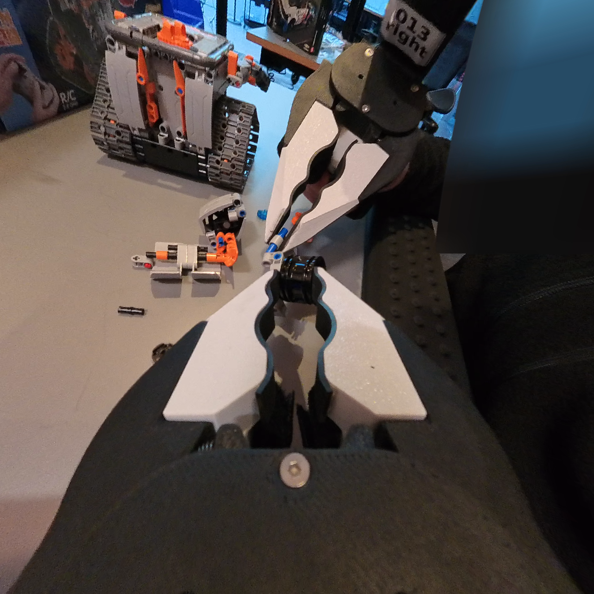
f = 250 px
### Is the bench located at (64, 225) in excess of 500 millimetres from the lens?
no

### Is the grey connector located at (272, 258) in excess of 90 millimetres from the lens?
yes

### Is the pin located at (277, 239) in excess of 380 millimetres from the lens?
no

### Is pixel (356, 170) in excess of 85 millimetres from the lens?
yes

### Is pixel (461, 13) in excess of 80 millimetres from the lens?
yes

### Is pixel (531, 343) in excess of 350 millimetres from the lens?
no

